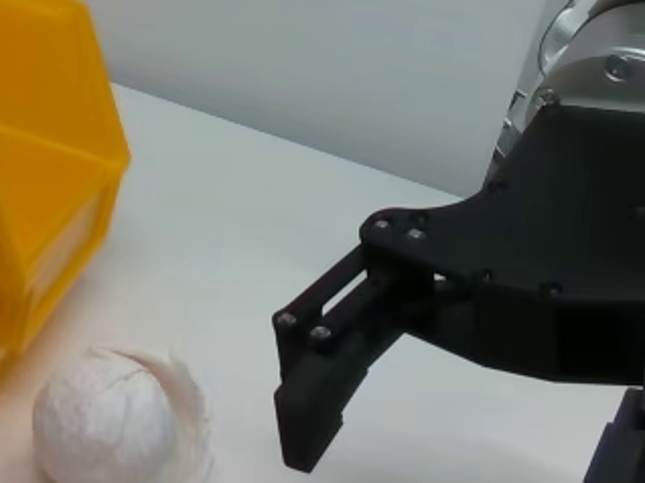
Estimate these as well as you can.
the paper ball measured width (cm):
4
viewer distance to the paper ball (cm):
38
